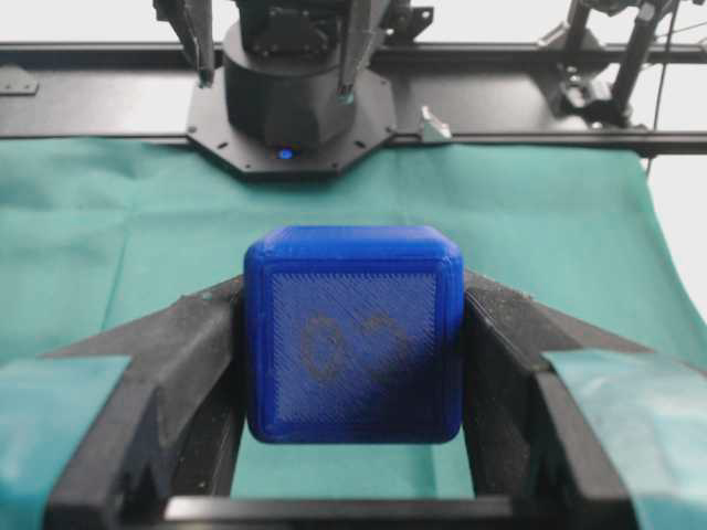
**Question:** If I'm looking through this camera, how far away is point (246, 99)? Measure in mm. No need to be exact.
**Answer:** 628

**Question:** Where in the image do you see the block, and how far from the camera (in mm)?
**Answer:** (354, 330), 138 mm

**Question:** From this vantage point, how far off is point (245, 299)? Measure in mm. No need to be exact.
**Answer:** 140

